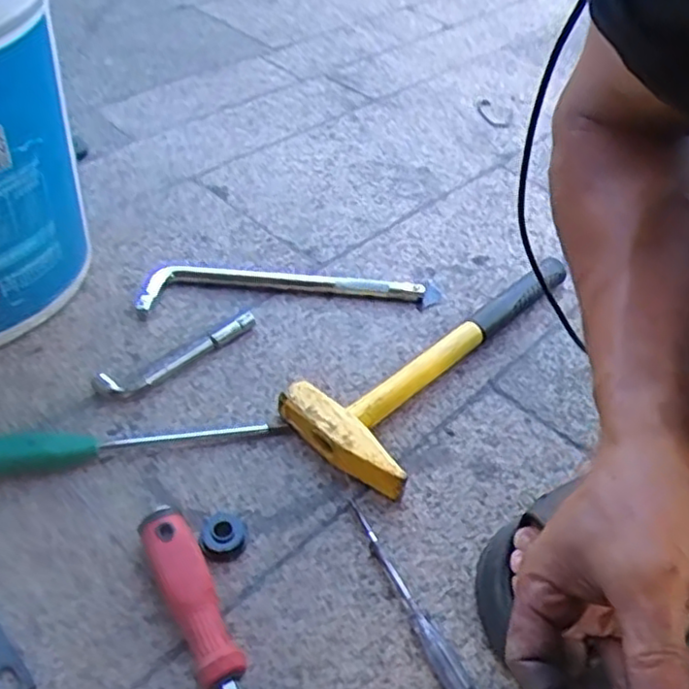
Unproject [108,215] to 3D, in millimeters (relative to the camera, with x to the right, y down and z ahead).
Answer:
(-235, -128, 698)

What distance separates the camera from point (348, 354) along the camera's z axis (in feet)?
1.939

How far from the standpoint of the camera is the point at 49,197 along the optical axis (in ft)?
1.791

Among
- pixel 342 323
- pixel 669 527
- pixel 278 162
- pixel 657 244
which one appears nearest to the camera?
pixel 669 527

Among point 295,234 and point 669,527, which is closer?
point 669,527

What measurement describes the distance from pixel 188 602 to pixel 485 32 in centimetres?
101.1

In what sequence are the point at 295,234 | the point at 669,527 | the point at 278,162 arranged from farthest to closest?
1. the point at 278,162
2. the point at 295,234
3. the point at 669,527

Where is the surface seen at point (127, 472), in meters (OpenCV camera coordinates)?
(-0.153, 0.090, 0.494)

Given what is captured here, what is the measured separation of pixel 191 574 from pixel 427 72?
78.6cm

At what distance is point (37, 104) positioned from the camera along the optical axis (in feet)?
1.724

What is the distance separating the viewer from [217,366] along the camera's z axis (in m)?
0.571

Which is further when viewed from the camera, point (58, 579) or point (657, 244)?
point (58, 579)

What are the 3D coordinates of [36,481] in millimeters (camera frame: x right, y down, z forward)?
(-211, 94, 480)

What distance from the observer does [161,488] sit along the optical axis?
19.12 inches

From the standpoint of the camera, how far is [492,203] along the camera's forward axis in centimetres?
75.6

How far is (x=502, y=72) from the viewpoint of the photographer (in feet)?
3.218

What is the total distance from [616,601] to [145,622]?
0.908 feet

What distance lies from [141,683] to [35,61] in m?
0.419

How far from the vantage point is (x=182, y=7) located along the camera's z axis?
100.1cm

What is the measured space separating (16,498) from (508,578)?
32.7 centimetres

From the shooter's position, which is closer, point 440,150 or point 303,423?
point 303,423

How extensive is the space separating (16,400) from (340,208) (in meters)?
0.369

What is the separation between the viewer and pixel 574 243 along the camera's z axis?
0.375m
